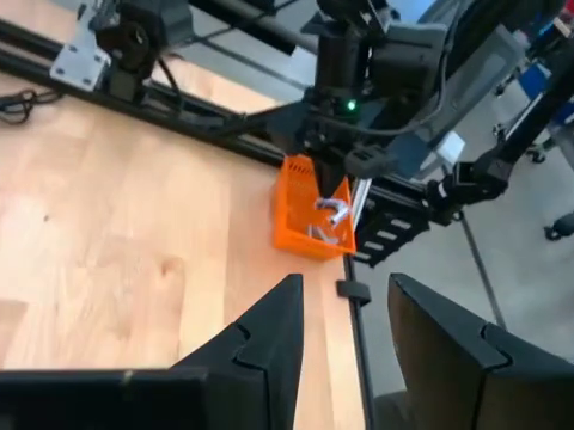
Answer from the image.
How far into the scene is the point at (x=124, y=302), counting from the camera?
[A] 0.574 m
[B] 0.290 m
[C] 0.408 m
[C]

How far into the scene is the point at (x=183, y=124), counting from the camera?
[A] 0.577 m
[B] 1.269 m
[A]

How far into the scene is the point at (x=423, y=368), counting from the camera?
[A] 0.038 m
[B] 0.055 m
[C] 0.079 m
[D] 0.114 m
[C]

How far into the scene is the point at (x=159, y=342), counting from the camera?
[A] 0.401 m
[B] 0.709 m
[A]

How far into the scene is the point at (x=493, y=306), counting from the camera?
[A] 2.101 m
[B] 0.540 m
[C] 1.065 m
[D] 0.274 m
[A]

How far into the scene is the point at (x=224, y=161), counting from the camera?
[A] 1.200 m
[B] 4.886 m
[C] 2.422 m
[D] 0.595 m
[D]

